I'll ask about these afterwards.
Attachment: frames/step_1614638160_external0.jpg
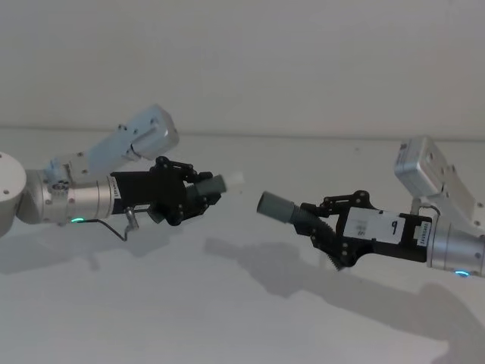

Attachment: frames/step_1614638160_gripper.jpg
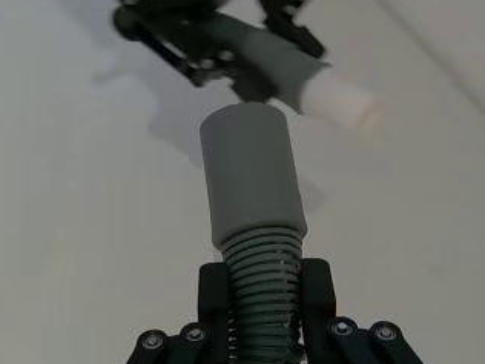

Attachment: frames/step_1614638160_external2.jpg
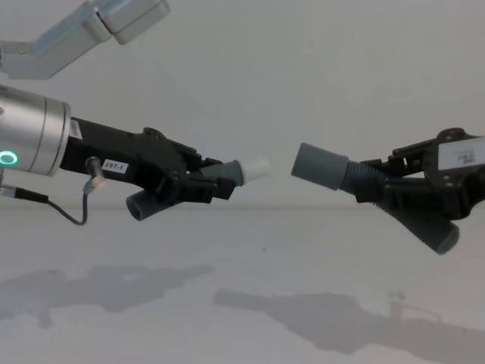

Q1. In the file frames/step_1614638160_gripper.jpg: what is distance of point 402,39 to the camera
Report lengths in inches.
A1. 22.2 inches

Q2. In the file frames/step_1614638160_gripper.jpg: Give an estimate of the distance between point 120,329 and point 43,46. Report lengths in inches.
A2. 8.5 inches

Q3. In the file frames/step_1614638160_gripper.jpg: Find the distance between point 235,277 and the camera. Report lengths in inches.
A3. 6.4 inches

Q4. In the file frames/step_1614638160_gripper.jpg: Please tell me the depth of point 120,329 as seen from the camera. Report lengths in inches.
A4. 11.7 inches

